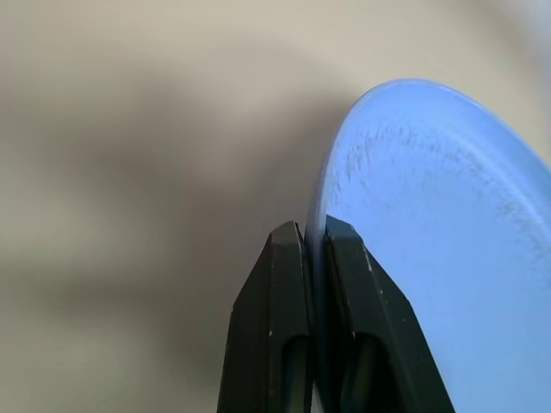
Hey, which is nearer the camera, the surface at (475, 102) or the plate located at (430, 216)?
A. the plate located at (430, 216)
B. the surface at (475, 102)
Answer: A.
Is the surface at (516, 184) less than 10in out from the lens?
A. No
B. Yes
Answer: B.
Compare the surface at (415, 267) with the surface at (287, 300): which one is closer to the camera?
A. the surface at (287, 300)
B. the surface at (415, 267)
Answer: A.
